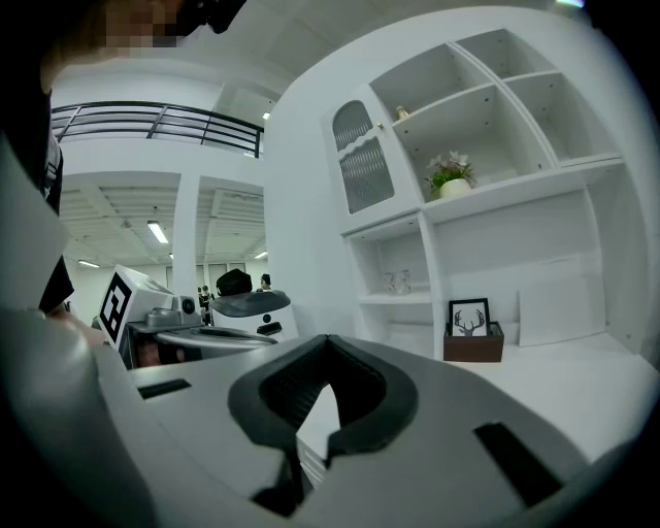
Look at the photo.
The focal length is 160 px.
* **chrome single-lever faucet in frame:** False.
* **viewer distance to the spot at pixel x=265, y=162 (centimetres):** 181
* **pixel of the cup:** x=397, y=282
